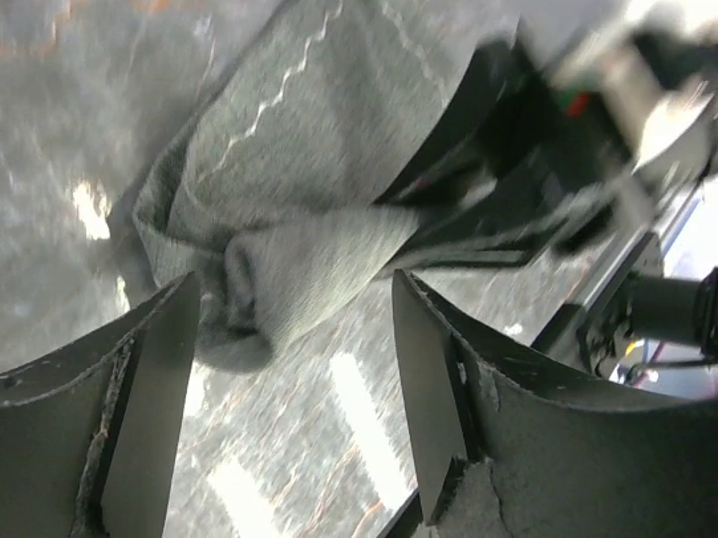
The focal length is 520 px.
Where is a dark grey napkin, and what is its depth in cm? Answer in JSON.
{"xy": [259, 195], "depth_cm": 23.4}
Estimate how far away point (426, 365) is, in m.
0.11
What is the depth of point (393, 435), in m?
0.30
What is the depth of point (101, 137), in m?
0.19
